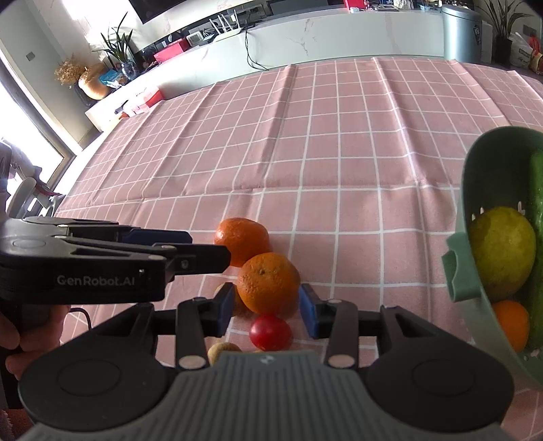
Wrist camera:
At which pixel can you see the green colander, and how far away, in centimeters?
(457, 284), 9cm
